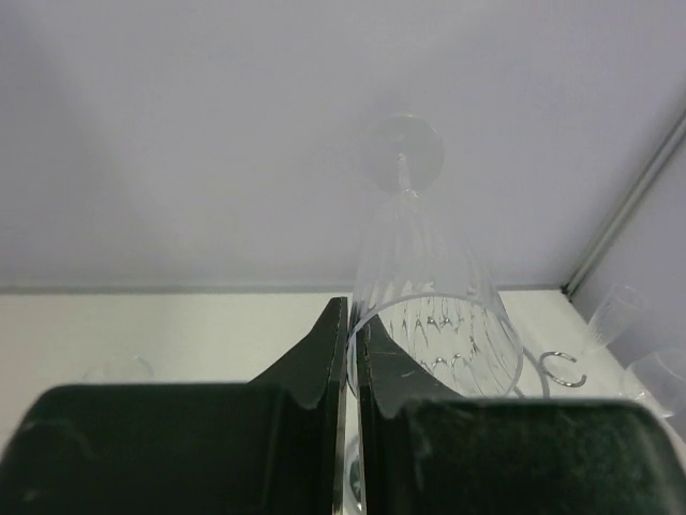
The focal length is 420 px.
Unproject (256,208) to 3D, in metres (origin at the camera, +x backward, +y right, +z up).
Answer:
(-0.699, -0.153, 0.082)

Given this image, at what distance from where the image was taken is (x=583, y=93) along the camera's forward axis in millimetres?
685

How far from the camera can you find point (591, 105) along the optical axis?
70.2 centimetres

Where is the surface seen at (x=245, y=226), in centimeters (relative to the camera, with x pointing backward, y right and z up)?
(-71.7, -17.5, 5.3)

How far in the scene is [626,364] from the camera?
85.0 cm

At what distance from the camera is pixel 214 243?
28.49 inches

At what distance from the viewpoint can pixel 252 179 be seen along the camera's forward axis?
664mm

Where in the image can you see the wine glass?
[431, 280]

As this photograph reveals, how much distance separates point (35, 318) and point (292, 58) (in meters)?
0.553

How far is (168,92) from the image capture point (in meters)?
0.559

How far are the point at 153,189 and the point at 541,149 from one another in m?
0.658

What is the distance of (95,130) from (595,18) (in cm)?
72.9

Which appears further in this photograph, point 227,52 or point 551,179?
point 551,179

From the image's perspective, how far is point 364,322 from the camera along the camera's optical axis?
0.119 metres

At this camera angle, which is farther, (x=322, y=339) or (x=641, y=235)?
(x=641, y=235)

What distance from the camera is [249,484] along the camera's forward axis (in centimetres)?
3.0

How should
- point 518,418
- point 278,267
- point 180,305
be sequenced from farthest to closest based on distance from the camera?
1. point 278,267
2. point 180,305
3. point 518,418

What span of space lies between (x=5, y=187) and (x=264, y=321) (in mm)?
426
